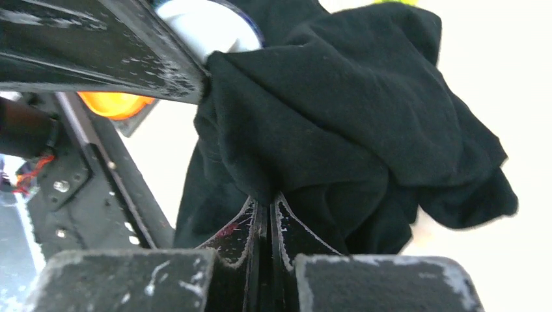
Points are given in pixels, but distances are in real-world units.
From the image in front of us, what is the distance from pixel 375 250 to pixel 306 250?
0.439ft

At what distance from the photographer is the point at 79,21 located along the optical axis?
0.265ft

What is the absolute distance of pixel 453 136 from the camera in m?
0.167

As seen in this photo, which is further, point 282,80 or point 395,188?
point 395,188

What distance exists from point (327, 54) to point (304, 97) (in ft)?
0.073

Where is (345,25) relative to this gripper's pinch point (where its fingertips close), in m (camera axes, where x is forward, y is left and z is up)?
(0.030, -0.048, 0.105)

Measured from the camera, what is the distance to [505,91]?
0.685ft

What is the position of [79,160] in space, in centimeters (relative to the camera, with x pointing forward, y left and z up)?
(33.0, 23.3, -0.3)

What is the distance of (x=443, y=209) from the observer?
0.190 meters

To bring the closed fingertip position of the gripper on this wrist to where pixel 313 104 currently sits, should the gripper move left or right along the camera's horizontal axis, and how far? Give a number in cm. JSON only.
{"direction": "right", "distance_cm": 2.0}

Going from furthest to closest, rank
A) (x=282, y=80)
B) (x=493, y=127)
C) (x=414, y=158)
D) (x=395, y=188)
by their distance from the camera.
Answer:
(x=493, y=127) > (x=395, y=188) > (x=414, y=158) > (x=282, y=80)

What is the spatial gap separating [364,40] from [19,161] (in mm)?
455

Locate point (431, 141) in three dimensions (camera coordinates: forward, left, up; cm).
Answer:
(15.9, -8.8, 0.9)

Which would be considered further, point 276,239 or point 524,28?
point 524,28

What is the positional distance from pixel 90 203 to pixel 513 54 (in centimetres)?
42.8

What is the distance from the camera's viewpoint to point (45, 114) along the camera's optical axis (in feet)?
1.142

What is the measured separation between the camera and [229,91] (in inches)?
3.97

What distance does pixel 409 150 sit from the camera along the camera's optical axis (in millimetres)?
151

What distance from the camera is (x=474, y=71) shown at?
21.9 centimetres

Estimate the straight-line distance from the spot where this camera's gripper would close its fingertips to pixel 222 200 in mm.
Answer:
81

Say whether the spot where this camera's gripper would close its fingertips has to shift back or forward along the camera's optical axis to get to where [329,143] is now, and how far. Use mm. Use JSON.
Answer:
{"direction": "back", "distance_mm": 21}

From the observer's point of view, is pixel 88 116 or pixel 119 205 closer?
pixel 119 205

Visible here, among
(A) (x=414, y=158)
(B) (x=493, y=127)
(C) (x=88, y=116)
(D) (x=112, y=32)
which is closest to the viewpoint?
(D) (x=112, y=32)

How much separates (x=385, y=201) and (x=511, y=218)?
0.296ft

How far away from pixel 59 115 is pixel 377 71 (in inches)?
15.42

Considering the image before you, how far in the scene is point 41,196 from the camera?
34.2cm

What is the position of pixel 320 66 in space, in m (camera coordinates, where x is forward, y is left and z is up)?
(0.118, -0.019, 0.038)
